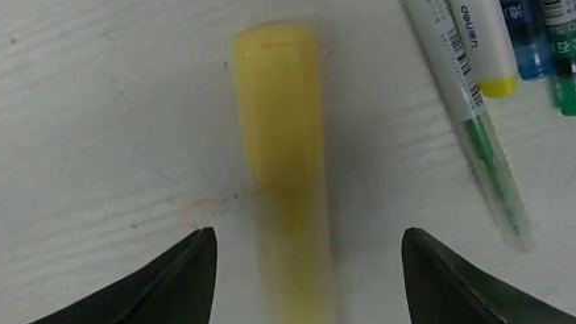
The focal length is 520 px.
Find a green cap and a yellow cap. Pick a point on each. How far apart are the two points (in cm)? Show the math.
Green cap: at (574, 94), depth ≈ 15.4 cm
Yellow cap: at (501, 87), depth ≈ 14.9 cm
Difference in the image plane ≈ 2.4 cm
Depth difference = 15.4 − 14.9 = 0.5 cm
Total distance = √(difference in the image plane² + depth difference²) = √(2.4² + 0.5²) = 2.5 cm
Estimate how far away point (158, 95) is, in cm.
15.6
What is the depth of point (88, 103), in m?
0.156
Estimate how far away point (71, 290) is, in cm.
17.7
